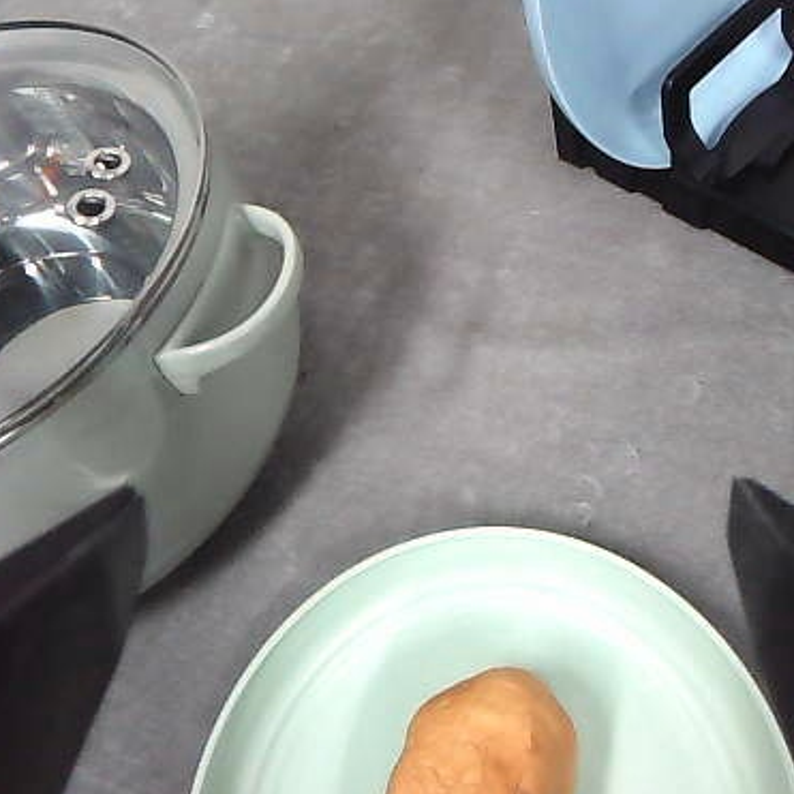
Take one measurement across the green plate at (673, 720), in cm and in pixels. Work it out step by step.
True span ≈ 17.2 cm
Opposite edges: (251, 664), (741, 664)
Apparent span = 741 - 251 = 490 px
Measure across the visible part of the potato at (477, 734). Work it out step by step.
True span ≈ 5.3 cm
Opposite edges: (409, 734), (574, 734)
Apparent span = 574 - 409 = 165 px
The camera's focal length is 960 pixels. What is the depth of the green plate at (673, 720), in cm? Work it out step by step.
Distance = focal length × true span / apparent span = 960 × 17.2 / 490 = 33.7 cm
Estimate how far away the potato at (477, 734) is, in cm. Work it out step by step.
Distance = focal length × true span / apparent span = 960 × 5.3 / 165 = 30.8 cm
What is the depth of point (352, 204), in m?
0.531
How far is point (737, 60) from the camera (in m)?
0.491
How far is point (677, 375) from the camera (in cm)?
42.7
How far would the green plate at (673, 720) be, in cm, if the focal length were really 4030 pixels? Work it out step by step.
Distance = focal length × true span / apparent span = 4030 × 17.2 / 490 = 141.5 cm
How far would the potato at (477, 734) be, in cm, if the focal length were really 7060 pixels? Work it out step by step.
Distance = focal length × true span / apparent span = 7060 × 5.3 / 165 = 226.8 cm
